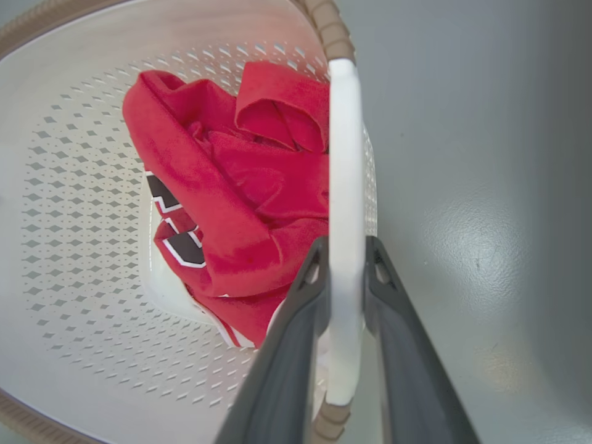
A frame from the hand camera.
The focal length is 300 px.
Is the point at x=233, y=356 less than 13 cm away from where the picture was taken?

No

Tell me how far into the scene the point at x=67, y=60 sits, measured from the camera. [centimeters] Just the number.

19.4

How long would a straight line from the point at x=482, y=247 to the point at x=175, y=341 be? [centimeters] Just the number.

24.7

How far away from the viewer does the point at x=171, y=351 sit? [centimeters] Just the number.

24.3

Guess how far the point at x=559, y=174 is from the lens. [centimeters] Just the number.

17.9

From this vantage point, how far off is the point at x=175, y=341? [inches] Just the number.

10.0

